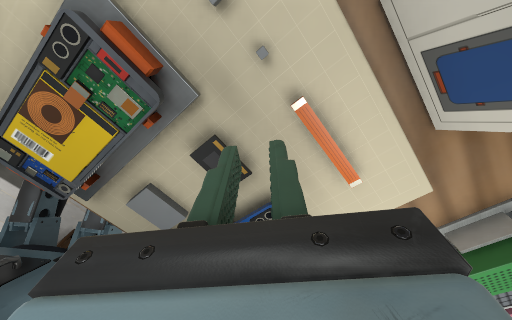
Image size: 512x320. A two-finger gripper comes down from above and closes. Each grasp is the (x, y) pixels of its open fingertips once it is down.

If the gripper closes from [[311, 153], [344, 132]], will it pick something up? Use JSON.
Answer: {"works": true}

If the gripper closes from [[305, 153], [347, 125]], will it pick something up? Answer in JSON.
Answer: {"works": true}

